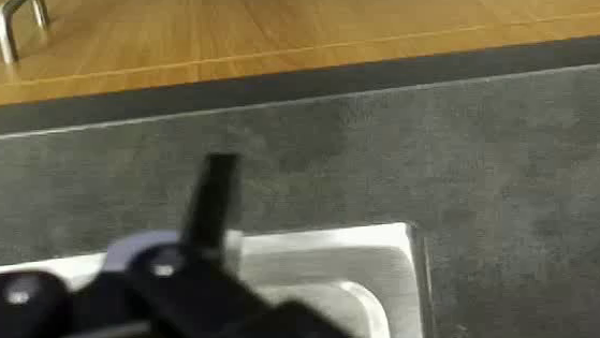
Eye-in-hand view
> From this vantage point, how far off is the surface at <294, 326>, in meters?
Approximately 0.095 m
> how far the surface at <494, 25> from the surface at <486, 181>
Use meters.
Approximately 0.168 m
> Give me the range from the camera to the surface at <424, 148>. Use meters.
Approximately 0.330 m
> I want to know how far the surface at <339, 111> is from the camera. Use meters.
Approximately 0.322 m
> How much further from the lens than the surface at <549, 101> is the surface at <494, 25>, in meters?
Approximately 0.148 m
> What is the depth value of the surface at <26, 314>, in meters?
Approximately 0.103 m
